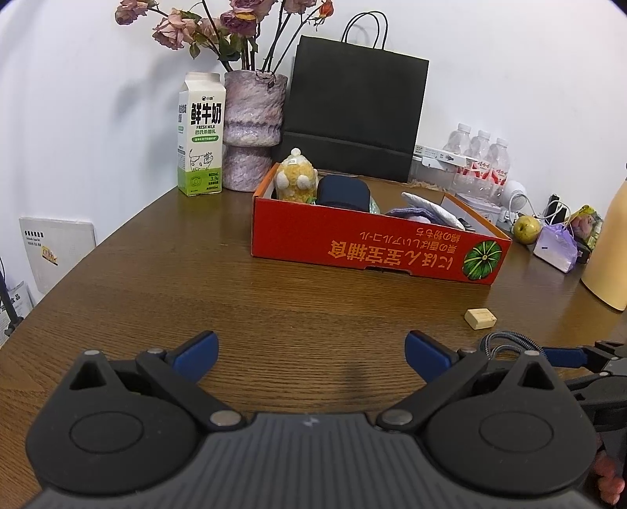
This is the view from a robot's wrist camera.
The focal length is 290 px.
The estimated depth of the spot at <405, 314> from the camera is 27 centimetres.
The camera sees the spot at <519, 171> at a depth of 64 centimetres.
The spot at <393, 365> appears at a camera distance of 21 centimetres.
